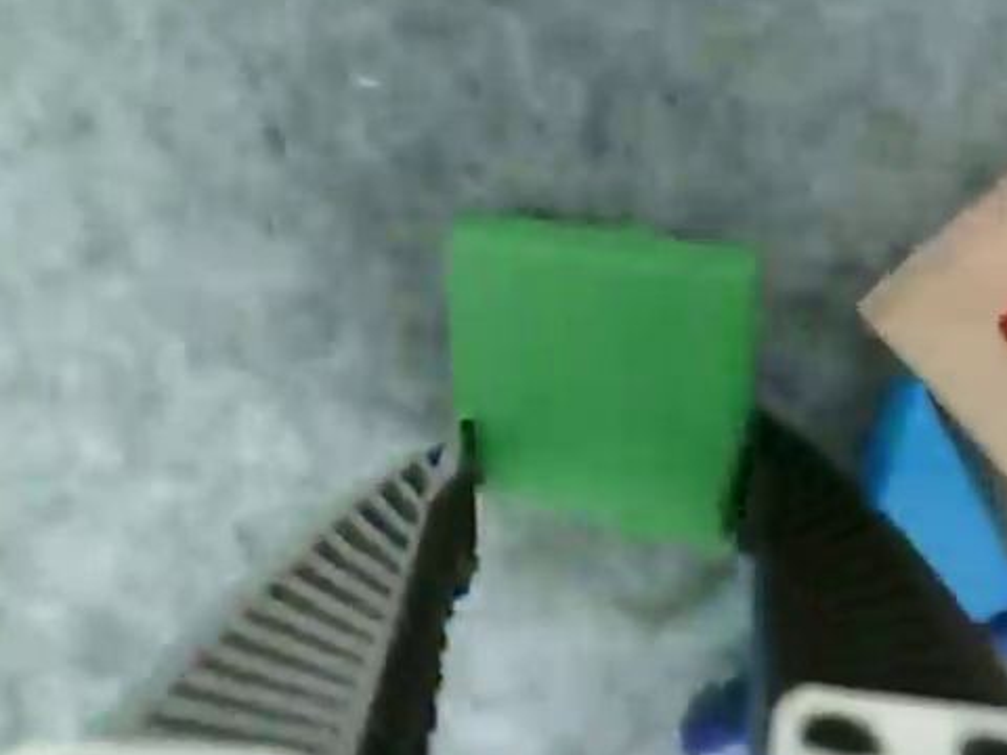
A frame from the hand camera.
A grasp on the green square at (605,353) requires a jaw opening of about 3.5 centimetres.
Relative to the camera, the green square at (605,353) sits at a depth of 10.6 centimetres.
